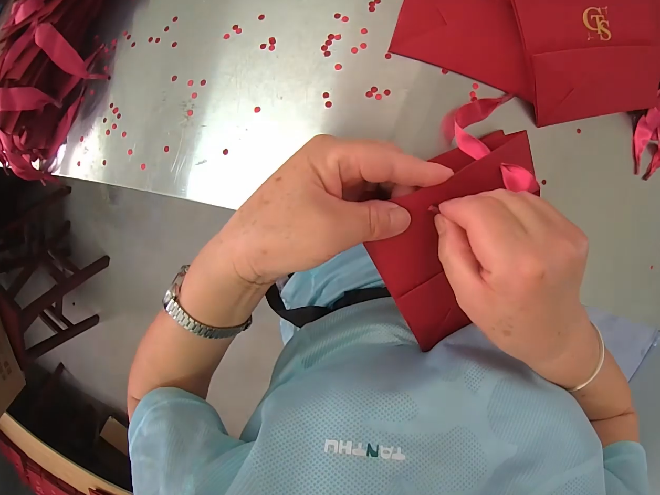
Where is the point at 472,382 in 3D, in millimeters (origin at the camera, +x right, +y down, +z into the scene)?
(90, 87, 179)

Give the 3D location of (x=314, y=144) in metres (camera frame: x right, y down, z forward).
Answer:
(-0.010, -0.054, 0.164)

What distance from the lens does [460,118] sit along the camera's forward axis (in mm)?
207

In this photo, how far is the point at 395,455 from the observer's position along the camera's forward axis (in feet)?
0.47

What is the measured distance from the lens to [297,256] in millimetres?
161

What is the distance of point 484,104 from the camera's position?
20.6 cm

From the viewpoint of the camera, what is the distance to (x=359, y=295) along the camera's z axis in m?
0.32

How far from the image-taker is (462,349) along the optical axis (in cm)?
21.1

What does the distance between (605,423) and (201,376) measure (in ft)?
1.16

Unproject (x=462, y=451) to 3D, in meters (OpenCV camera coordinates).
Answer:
(0.071, 0.117, 0.145)

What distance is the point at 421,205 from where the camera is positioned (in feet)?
0.61

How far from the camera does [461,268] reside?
0.17 m

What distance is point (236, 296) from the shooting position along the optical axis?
19.3cm

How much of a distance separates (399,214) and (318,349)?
150 millimetres
